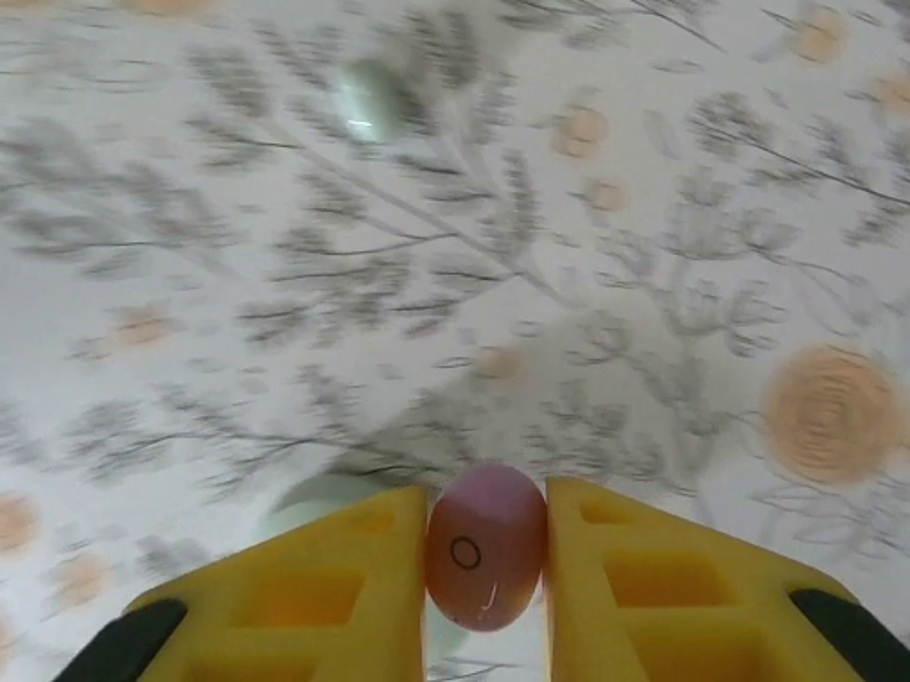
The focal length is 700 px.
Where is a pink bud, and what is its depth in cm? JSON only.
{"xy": [487, 544], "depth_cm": 8.3}
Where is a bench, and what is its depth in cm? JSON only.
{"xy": [704, 180], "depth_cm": 19.1}
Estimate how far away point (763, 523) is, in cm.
19.8
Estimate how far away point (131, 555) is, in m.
0.196
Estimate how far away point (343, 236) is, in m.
0.191
